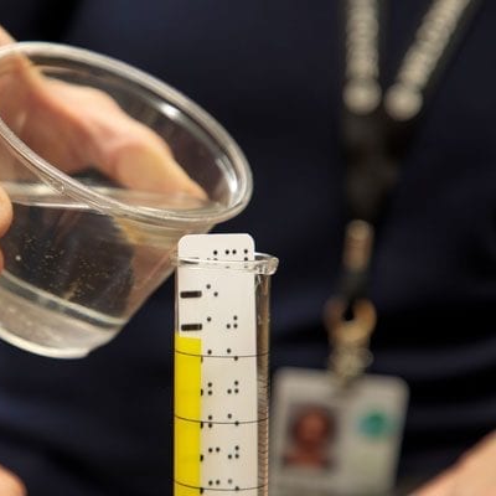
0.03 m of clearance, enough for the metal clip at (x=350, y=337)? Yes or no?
Yes
